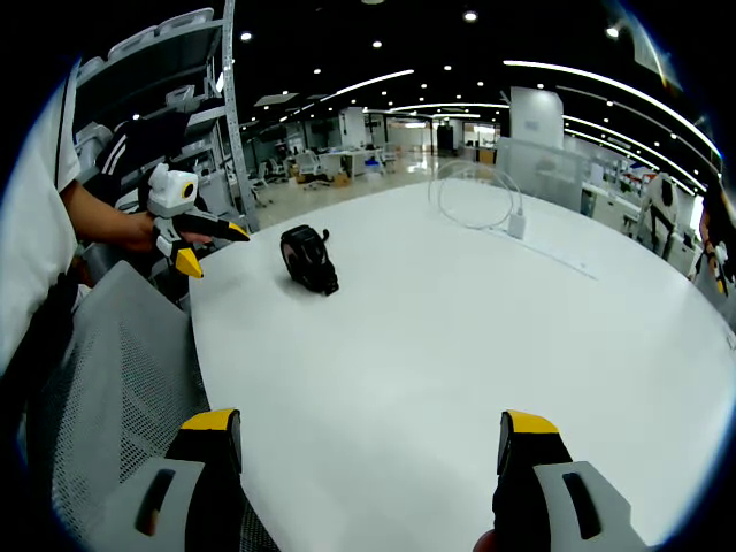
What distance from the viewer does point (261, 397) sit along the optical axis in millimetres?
206

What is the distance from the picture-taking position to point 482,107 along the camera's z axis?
4.192 metres

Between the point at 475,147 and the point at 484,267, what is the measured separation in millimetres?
6016

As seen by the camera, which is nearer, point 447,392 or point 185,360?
point 447,392

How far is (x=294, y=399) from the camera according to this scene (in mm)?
204

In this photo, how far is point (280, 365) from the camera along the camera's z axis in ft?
0.783

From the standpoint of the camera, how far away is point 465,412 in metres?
0.181

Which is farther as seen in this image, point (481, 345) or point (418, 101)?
point (418, 101)

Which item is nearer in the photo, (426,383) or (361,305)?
(426,383)

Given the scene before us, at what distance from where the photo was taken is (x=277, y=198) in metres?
3.915

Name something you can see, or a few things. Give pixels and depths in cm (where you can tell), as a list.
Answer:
- tape measure [307, 258]: 32.0 cm
- grey mesh chair [114, 378]

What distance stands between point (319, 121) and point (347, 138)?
930 millimetres

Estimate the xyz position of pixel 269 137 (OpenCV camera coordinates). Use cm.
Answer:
(-241.8, -368.0, 456.2)

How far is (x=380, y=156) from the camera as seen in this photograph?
4485 mm

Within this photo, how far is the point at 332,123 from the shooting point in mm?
4913

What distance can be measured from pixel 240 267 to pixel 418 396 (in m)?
0.408

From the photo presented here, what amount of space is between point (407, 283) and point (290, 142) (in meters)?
6.020

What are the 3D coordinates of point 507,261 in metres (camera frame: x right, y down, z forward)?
(0.234, -0.053, 0.370)
